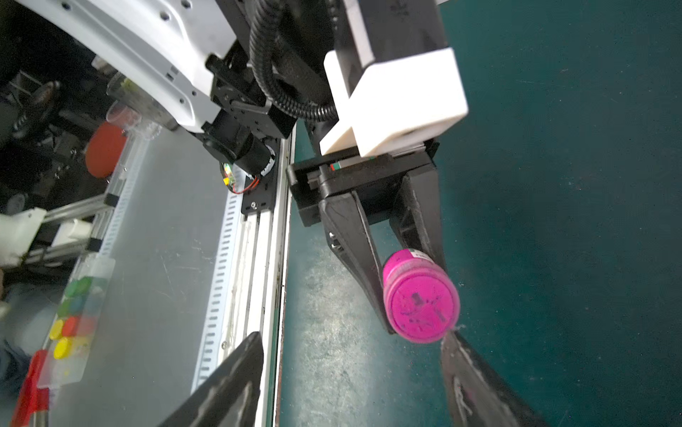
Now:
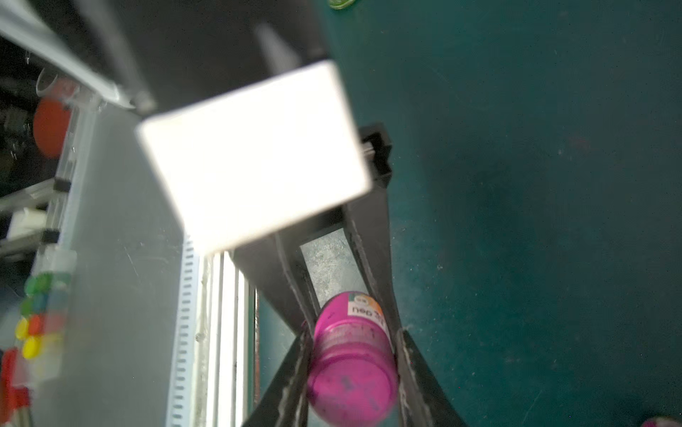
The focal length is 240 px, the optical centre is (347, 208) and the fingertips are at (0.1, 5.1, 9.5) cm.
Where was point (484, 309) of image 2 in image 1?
[506, 326]
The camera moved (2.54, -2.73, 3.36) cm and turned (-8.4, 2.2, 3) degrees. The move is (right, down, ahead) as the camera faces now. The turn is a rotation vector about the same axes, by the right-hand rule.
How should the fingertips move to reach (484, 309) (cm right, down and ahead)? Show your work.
Same point in image 1: (506, 326)
Lens distortion: small
Without the rotation = (506, 326) rotated by (8.4, -2.2, -3) degrees = (489, 275)
Disparity in y = 275 − 309 = -34 px
Pixels from centre = 275 − 208 = 67 px
Depth = (focal length × move down − pixels from centre × move ahead) ÷ disparity = (240 × (-2.73) − 67 × 3.36) ÷ (-34) = (-655.2 − 225.12) ÷ (-34) = -880.32 ÷ (-34) = 25.9 cm
Right of the camera ≈ 14.8 cm
Down from the camera ≈ 10.2 cm
Offset = (right, down, depth) − fingertips = (14.8, 10.2, 25.9) − (0.1, 5.1, 9.5) = (14.7, 5.1, 16.4) cm
Is that point where the fingertips would close? no
